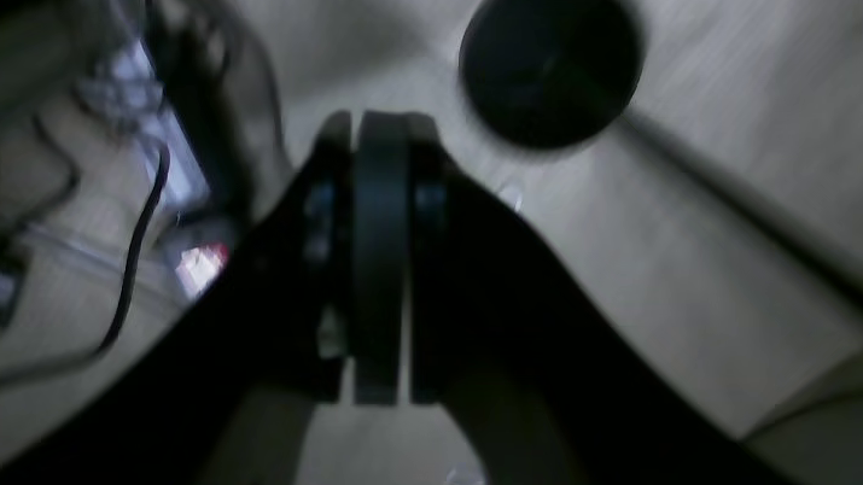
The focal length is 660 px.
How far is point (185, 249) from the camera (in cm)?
72.6
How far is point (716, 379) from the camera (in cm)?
104.2
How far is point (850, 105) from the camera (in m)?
0.863
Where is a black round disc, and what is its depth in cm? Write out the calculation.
Location: (550, 58)
Edge pixels: (460, 59), (640, 59)
Size in pixels = 640 - 460 = 180 px
Real size ≈ 21.5 cm
Depth = focal length · real size / size in pixels = 660 · 21.5 / 180 = 78.8 cm
